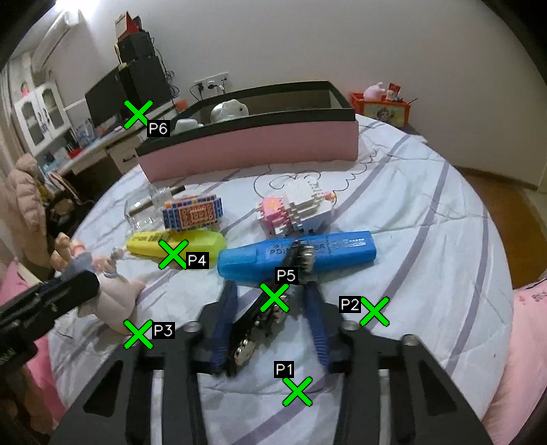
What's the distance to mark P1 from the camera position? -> In this image, the depth of mark P1 is roughly 3.2 inches.
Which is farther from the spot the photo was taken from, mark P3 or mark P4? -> Out of mark P3 and mark P4, the one further from the camera is mark P4.
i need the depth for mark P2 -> From where the picture was taken, mark P2 is about 3.9 inches away.
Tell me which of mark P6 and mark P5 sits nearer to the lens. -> Of mark P6 and mark P5, nearest the camera position is mark P5.
